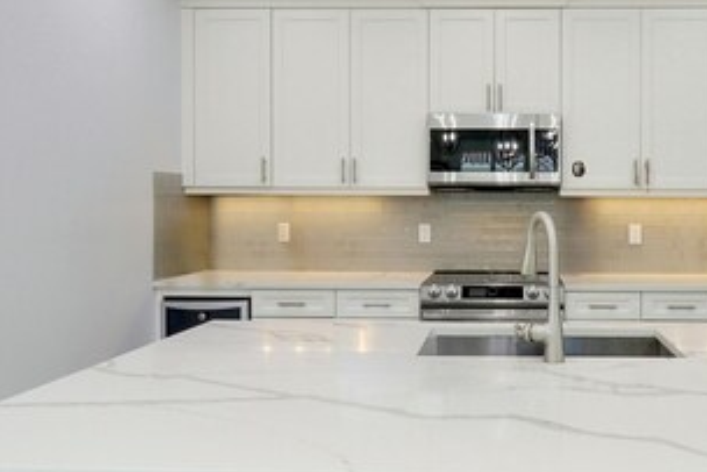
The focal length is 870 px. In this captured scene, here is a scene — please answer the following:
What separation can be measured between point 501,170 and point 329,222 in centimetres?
111

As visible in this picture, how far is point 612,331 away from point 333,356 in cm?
109

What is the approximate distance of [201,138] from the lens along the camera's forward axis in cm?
490

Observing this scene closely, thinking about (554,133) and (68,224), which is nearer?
(68,224)

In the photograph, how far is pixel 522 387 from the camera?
1790 millimetres

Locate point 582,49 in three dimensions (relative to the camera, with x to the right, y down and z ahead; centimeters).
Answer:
(123, -100, 452)

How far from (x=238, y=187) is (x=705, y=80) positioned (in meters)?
2.60

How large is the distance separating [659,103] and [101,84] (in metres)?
2.77

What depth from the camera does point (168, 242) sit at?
472 cm

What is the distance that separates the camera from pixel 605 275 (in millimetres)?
4774

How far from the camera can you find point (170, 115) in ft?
15.8

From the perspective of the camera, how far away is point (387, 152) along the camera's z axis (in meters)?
4.73

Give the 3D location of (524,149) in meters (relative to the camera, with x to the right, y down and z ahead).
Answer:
(0.91, -0.46, 4.52)

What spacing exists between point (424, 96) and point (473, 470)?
11.9 ft

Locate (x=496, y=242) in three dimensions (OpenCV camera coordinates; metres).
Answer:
(0.83, 0.04, 4.94)

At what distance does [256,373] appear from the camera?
198 cm

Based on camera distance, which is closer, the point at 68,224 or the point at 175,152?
the point at 68,224

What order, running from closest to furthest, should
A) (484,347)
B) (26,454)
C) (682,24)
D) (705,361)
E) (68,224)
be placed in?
(26,454), (705,361), (484,347), (68,224), (682,24)

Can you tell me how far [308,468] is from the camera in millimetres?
1268

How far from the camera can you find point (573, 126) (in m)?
4.54

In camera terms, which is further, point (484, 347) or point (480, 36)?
point (480, 36)

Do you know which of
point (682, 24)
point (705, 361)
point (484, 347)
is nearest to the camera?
point (705, 361)

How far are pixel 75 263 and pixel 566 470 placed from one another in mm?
2971
